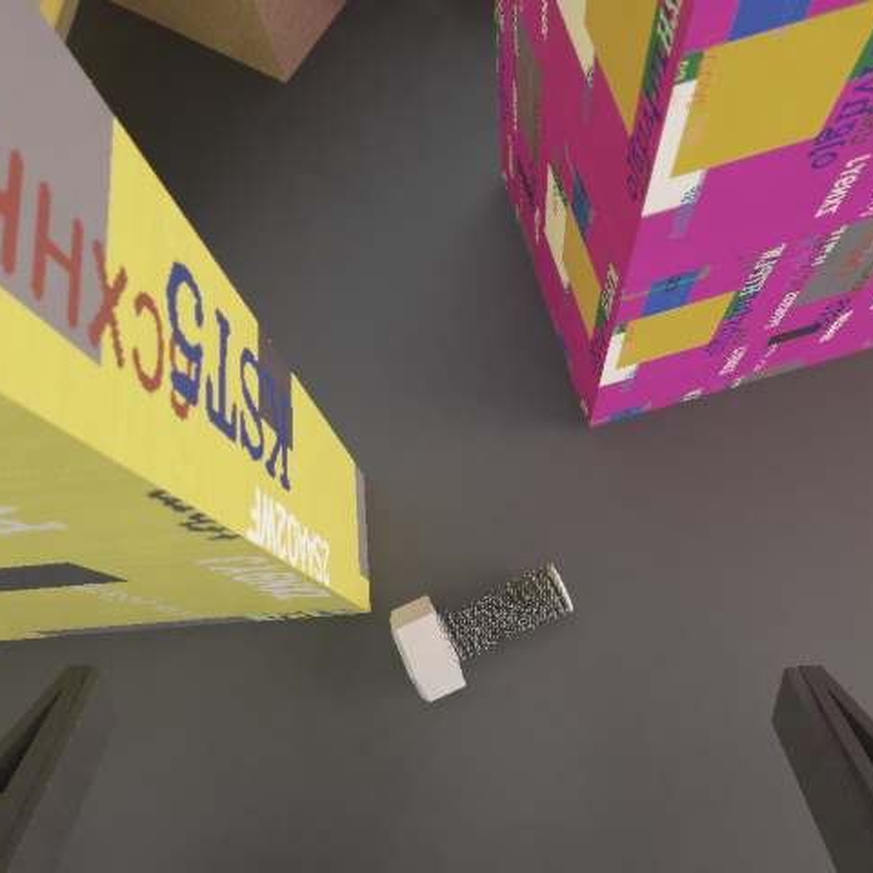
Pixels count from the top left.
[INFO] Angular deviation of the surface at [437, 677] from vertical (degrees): 31
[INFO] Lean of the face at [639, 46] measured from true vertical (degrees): 0
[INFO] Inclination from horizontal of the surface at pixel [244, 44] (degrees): 90
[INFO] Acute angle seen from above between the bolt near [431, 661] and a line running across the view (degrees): 24
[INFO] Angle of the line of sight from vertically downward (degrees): 18
